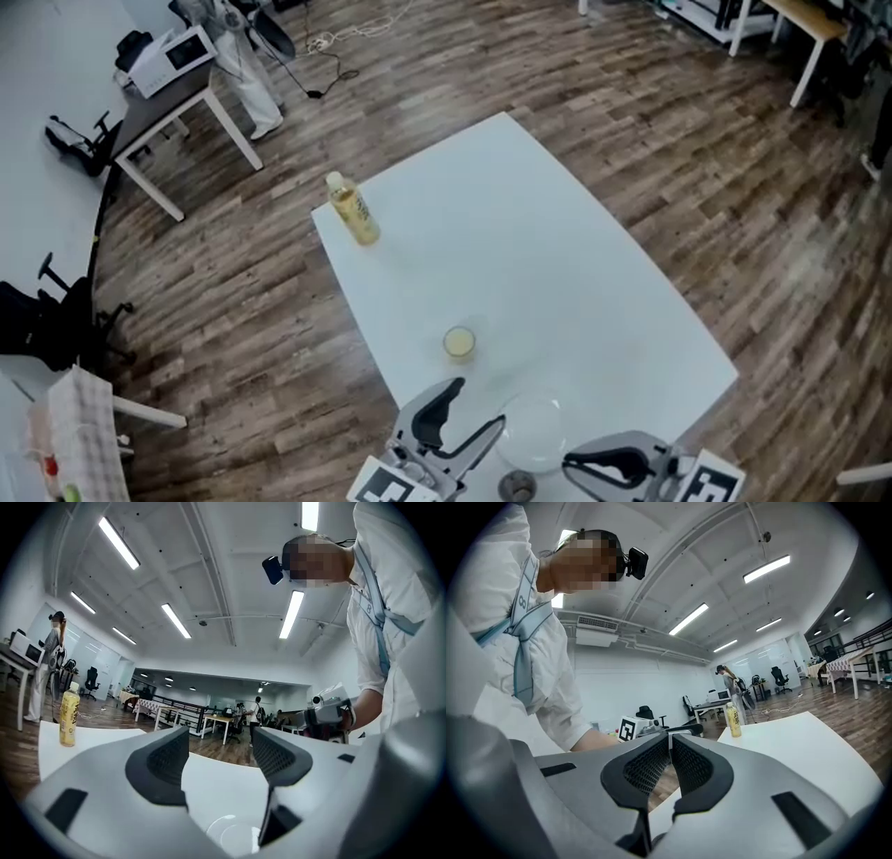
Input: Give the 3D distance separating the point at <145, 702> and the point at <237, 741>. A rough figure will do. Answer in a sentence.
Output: A straight line from the point at <145, 702> to the point at <237, 741> would be 3.2m long.
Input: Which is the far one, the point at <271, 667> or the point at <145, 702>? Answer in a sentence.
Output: Between the point at <271, 667> and the point at <145, 702>, the object deeper in the scene is the point at <271, 667>.
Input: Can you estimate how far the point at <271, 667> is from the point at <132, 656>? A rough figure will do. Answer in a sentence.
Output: The distance separating the point at <132, 656> and the point at <271, 667> is roughly 6.2m.
